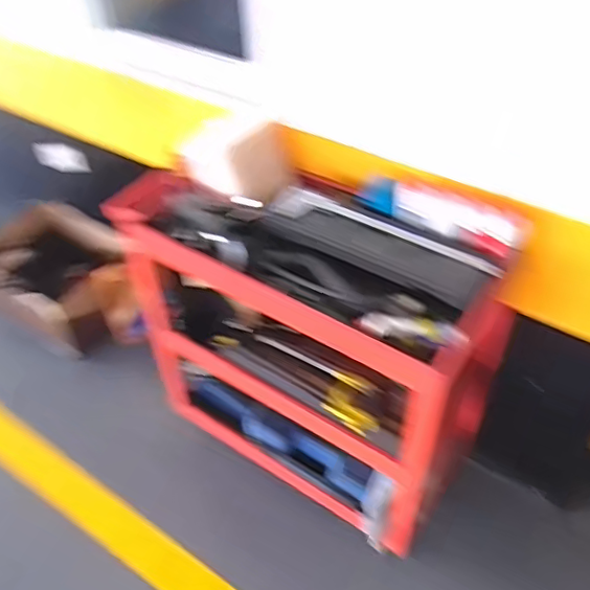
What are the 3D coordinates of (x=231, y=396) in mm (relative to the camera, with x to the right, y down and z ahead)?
(-169, 272, 1625)

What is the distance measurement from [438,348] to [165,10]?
4.750ft

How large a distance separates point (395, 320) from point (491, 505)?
768 mm

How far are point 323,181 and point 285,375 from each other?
0.455 m

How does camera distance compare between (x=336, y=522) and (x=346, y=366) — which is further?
(x=336, y=522)

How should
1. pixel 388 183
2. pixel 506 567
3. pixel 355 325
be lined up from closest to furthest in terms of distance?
pixel 355 325, pixel 388 183, pixel 506 567

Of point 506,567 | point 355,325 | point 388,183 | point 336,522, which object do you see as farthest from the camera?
point 336,522

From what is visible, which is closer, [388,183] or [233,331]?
[388,183]

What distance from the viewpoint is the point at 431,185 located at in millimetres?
1153

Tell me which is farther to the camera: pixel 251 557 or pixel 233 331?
pixel 251 557

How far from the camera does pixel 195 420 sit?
171.2 centimetres

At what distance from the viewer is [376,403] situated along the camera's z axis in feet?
4.261

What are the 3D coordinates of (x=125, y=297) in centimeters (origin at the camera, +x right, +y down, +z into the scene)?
(-55.5, 0.9, 199.1)

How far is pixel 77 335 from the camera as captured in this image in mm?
2004

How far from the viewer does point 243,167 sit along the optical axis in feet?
4.178

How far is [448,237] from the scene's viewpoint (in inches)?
44.97

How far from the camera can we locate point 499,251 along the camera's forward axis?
109.1 centimetres

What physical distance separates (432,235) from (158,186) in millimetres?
631

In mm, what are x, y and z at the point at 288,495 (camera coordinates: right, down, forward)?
(-20, 592, 1802)

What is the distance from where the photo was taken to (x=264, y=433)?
1.535 m

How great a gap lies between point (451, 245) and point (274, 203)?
0.365m

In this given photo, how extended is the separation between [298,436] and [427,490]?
32.7 centimetres

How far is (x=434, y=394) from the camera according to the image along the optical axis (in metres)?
1.023
